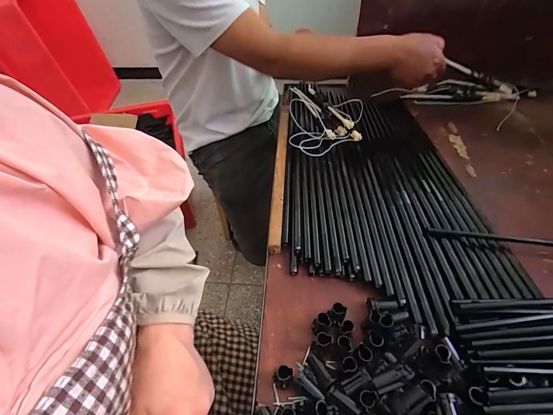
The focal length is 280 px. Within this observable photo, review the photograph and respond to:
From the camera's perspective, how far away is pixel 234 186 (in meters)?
0.78

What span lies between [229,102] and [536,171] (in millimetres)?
679

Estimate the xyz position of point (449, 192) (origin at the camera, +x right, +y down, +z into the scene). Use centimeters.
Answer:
(29.7, -2.7, 48.6)

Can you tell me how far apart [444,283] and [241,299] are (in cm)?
87.9

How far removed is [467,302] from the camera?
0.35m

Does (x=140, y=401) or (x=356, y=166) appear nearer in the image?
(x=140, y=401)

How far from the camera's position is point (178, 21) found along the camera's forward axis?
0.59 meters

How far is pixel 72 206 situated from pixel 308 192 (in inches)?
14.12

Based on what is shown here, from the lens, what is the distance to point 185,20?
1.947 ft

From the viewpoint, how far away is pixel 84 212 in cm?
21.8

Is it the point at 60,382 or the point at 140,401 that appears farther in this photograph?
the point at 140,401

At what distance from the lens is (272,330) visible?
0.36 metres

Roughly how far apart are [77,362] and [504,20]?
1085 millimetres

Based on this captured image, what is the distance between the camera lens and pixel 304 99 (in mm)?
670

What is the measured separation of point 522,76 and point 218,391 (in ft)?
4.18

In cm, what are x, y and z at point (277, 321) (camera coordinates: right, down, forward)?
(0.1, 14.9, 37.0)

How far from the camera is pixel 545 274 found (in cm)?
40.4

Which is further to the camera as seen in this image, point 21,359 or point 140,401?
point 140,401

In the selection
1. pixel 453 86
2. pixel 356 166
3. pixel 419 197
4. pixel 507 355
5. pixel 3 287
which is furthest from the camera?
pixel 453 86

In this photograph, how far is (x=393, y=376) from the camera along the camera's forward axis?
11.69 inches

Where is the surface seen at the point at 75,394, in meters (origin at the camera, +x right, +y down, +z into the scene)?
(-0.120, 0.111, 0.169)

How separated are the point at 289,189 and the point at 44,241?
37.6 centimetres

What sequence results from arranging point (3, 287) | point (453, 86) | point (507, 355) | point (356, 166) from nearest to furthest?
point (3, 287) < point (507, 355) < point (356, 166) < point (453, 86)
